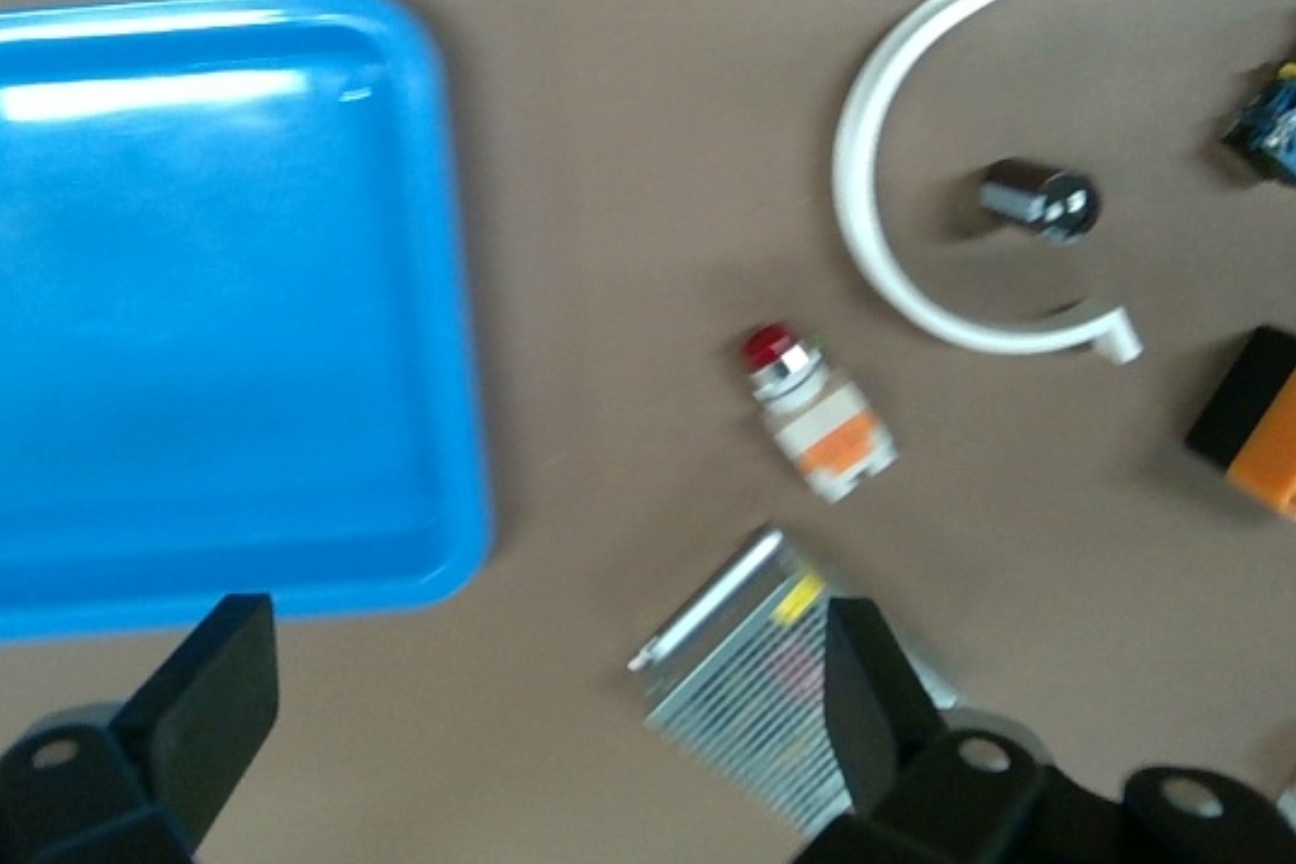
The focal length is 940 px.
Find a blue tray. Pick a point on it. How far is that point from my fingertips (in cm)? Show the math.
Where the fingertips would meet: pixel (549, 648), depth ~ 16.4 cm
Blue tray: pixel (153, 346), depth ~ 41.1 cm
Forward = object depth - fingertip depth = 41.1 - 16.4 = 24.7 cm
Right of the fingertips ~ -19.1 cm
Down from the fingertips ~ -4.0 cm
Total distance = sqrt(forward**2 + right**2 + down**2) = sqrt(24.7**2 + (-19.1)**2 + (-4.0)**2) = 31.5 cm
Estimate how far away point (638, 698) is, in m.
0.472
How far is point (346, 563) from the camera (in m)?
0.427
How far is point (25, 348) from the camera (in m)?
0.408
